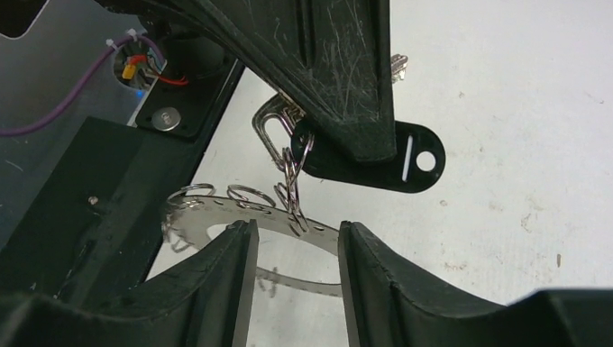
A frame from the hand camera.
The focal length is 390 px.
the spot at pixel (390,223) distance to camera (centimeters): 36.2
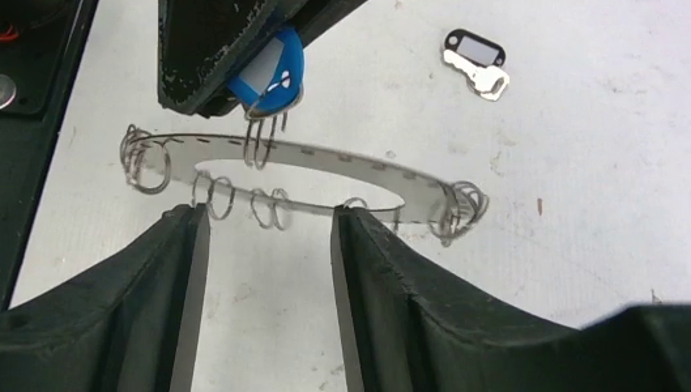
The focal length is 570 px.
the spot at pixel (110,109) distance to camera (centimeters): 39.6
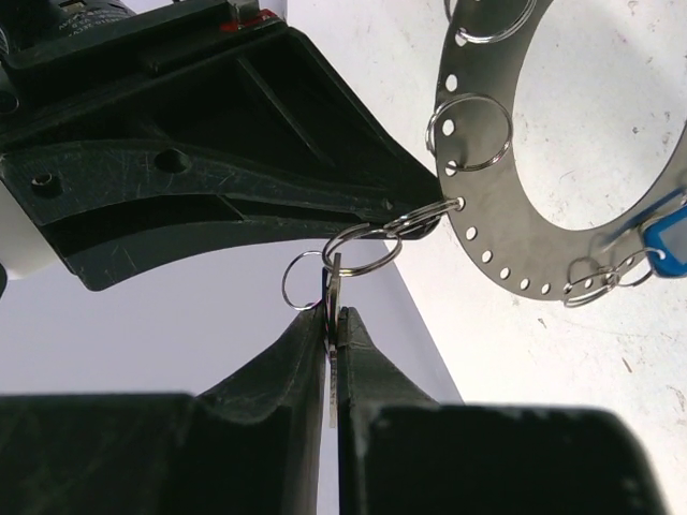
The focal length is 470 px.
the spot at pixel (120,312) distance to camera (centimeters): 69.0
